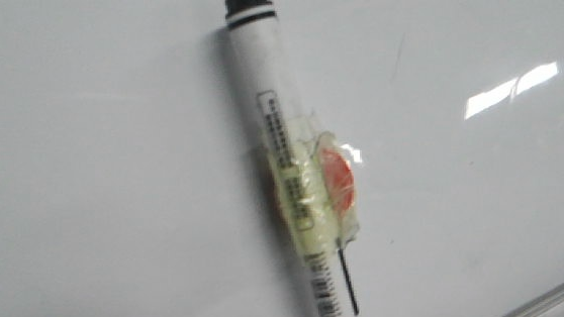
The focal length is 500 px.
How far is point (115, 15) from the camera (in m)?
0.148
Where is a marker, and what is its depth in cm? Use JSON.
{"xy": [308, 167], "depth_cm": 15.6}
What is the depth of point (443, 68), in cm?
18.9
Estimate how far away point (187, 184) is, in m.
0.163
